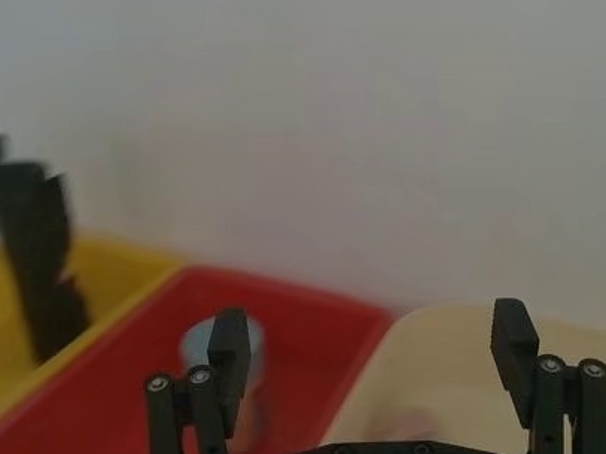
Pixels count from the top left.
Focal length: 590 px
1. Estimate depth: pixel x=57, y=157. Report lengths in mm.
546 mm
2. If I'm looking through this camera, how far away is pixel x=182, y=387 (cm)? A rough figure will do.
15 cm
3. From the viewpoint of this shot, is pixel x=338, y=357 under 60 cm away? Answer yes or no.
yes
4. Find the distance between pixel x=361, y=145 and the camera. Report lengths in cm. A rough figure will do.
40 cm
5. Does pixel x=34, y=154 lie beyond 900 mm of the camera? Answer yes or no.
no
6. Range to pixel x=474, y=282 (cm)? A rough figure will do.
41 cm
